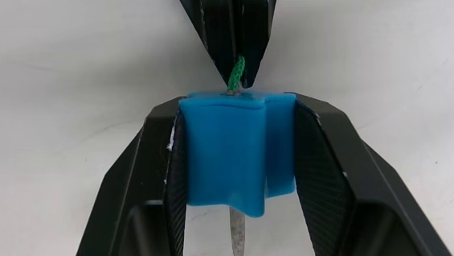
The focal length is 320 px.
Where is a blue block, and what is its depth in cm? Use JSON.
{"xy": [239, 134], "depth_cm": 7.9}
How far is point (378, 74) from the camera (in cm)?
11.1
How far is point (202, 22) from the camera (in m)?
0.085
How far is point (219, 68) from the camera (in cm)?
9.1
